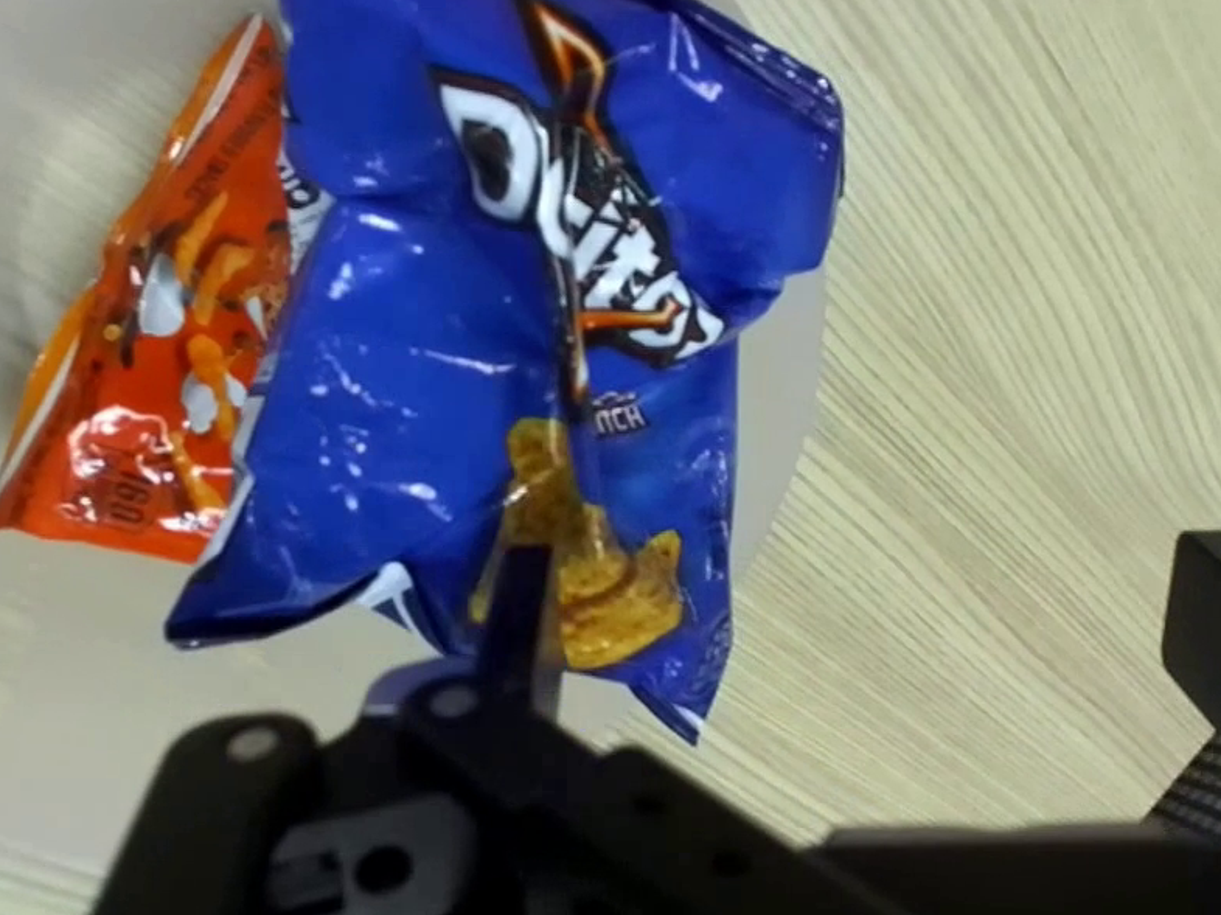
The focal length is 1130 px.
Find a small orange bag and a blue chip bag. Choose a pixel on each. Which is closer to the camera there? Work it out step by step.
Small orange bag: pixel (146, 390), depth ≈ 23.0 cm
Blue chip bag: pixel (395, 373), depth ≈ 18.9 cm
Depths: 18.9 < 23.0
Answer: blue chip bag
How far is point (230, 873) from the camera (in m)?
0.088
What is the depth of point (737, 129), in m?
0.190
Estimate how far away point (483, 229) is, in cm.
18.1
